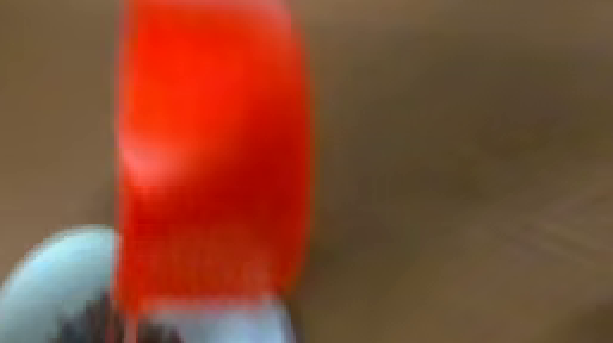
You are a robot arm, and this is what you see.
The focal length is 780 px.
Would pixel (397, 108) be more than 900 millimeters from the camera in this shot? no
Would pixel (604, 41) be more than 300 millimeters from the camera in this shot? yes
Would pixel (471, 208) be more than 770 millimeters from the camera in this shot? no
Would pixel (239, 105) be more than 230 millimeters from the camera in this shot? no
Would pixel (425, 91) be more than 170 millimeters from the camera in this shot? yes
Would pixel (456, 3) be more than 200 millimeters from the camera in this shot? yes
